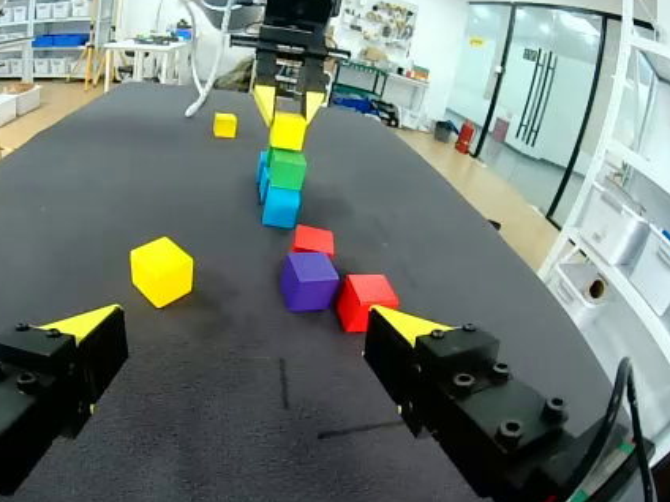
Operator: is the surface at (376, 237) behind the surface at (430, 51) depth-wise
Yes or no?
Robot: No.
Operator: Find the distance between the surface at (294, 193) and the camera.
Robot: 11.9 inches.
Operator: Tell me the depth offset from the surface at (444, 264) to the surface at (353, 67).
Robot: 147.3 inches.
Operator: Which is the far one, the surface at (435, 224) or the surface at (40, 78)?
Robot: The surface at (40, 78).
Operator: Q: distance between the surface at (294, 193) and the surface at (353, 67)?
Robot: 177.4 inches.
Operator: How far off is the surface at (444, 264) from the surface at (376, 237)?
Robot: 3.1 inches.
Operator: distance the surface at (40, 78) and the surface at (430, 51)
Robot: 235.5 inches.
